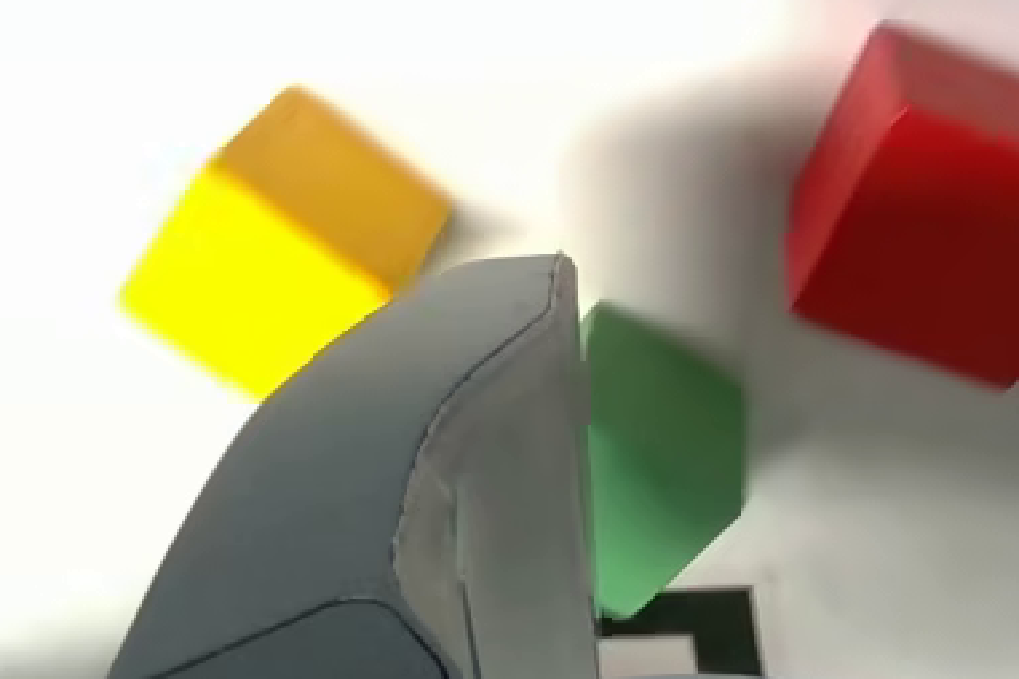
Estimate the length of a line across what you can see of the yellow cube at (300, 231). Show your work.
Physical size ≈ 5.5 cm
Edge pixels: (200, 360), (373, 139)
Size in pixels = √((373 − 200)² + (360 − 139)²) = 281 px
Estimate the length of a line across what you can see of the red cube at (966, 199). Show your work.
Physical size ≈ 5.1 cm
Edge pixels: (906, 355), (1015, 76)
Size in pixels = √((1015 − 906)² + (355 − 76)²) = 300 px
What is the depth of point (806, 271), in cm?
17.2
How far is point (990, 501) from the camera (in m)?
0.24
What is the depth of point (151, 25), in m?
0.20
